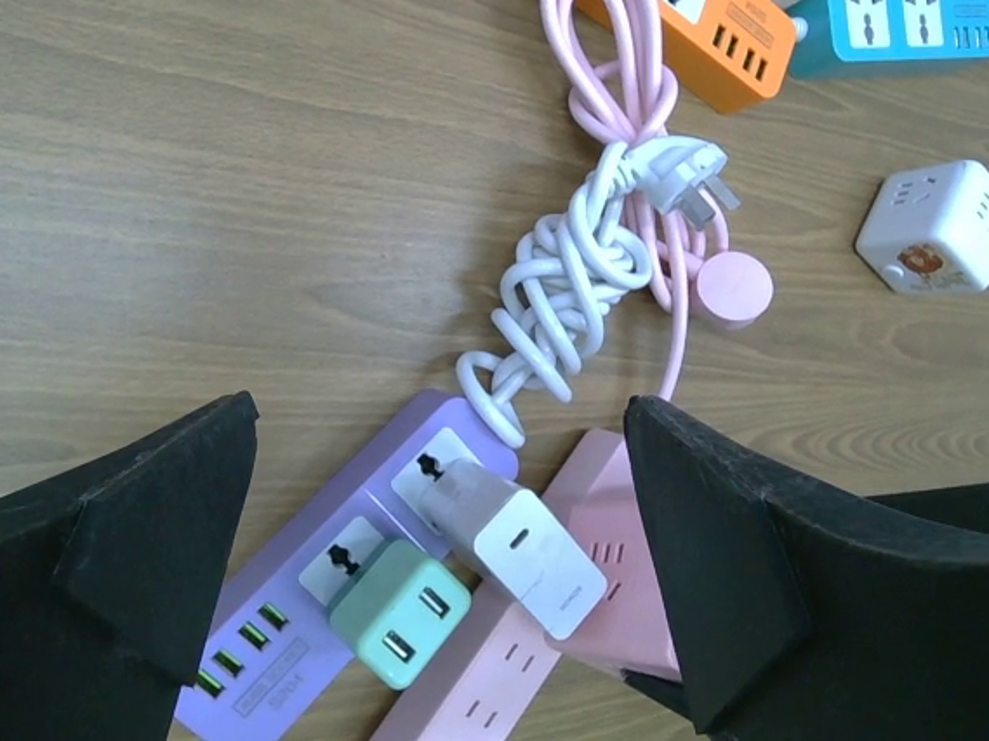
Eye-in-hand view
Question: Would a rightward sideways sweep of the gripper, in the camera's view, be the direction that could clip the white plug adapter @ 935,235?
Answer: Yes.

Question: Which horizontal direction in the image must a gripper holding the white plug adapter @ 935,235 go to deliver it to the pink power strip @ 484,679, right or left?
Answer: Left.

